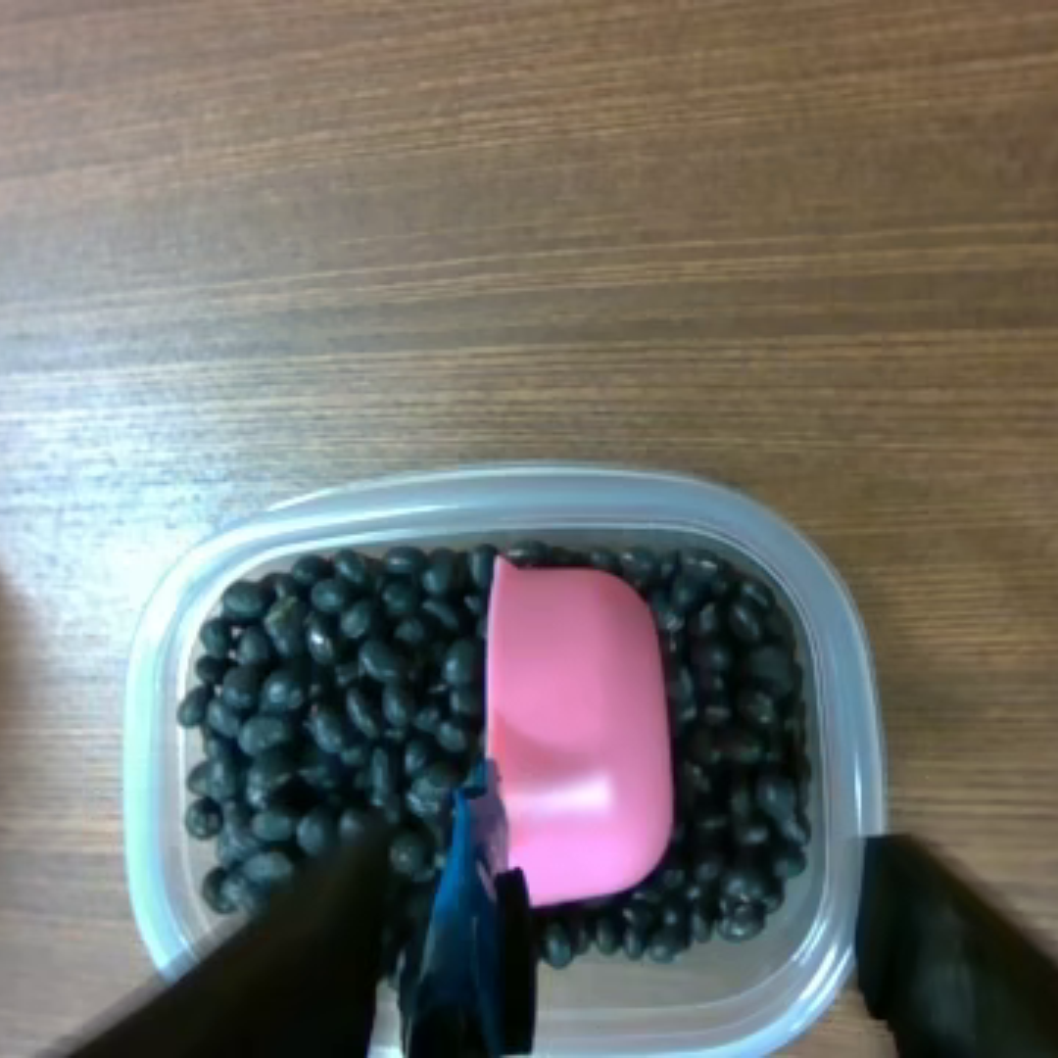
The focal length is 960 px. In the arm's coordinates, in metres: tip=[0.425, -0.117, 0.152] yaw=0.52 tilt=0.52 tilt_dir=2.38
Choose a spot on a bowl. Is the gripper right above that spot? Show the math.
Bowl: at (715, 1003)
Where the gripper would land: (725, 720)
Gap right in the picture: about 0.001 m
Gap up in the picture: about -0.053 m
Picture right, in the arm's axes = (cos(yaw), sin(yaw)) = (cos(0.52), sin(0.52)) = (0.868, 0.497)
Picture up, in the arm's axes = (-sin(yaw), cos(yaw)) = (-0.497, 0.868)
Move = gap right * picture right + gap up * picture up = 0.001 * (0.868, 0.497) + (-0.053) * (-0.497, 0.868) = (0.027, -0.046) m
Target = tip + move = (0.425, -0.117) + (0.027, -0.046) = (0.452, -0.163) m
Length of the move = sqrt(0.027^2 + (-0.046)^2) = 0.053 m
Lined up (within 0.02 m)? 0.053 >= 0.02, so no
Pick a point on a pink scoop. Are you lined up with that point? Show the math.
Pink scoop: at (577, 680)
Where the gripper would land: (725, 720)
Gap right in the picture: about -0.027 m
Gap up in the picture: about 0.011 m
Picture right, in the arm's axes = (cos(yaw), sin(yaw)) = (cos(0.52), sin(0.52)) = (0.868, 0.497)
Picture up, in the arm's axes = (-sin(yaw), cos(yaw)) = (-0.497, 0.868)
Move = gap right * picture right + gap up * picture up = -0.027 * (0.868, 0.497) + 0.011 * (-0.497, 0.868) = (-0.029, -0.004) m
Target = tip + move = (0.425, -0.117) + (-0.029, -0.004) = (0.396, -0.121) m
Length of the move = sqrt((-0.029)^2 + (-0.004)^2) = 0.029 m
Lined up (within 0.02 m)? 0.029 >= 0.02, so no
